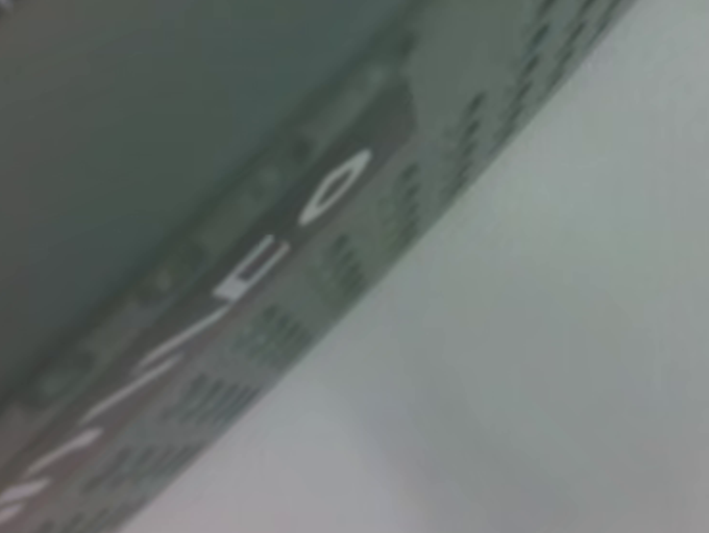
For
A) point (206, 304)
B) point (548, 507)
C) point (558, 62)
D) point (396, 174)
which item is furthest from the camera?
point (548, 507)

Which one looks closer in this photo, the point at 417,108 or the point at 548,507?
the point at 417,108

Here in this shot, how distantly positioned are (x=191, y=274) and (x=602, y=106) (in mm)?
133

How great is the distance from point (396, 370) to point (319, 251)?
82 mm

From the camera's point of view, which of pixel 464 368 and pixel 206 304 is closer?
pixel 206 304

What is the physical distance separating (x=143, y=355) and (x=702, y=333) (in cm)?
12.9

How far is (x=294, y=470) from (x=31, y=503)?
0.304 feet

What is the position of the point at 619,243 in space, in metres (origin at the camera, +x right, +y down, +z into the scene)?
(0.045, -0.004, 0.199)

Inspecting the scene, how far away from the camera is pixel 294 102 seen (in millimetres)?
71

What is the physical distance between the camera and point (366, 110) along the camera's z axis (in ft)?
0.285

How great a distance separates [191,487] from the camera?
0.196m

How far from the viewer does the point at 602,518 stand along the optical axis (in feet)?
0.634

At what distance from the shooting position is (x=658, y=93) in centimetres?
20.2

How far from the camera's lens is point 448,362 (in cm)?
19.7

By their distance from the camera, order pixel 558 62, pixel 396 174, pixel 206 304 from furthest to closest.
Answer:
pixel 558 62, pixel 396 174, pixel 206 304

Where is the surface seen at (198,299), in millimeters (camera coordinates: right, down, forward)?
(-12, 3, 91)

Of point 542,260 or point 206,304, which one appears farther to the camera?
point 542,260

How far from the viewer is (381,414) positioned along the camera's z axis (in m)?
0.197

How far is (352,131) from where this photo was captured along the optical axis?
0.088 m

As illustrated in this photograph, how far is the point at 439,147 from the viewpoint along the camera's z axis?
126mm

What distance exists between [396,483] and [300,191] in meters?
0.114

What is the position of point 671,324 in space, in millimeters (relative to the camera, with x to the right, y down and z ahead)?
(53, 10, 197)

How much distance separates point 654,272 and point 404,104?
11.4 cm
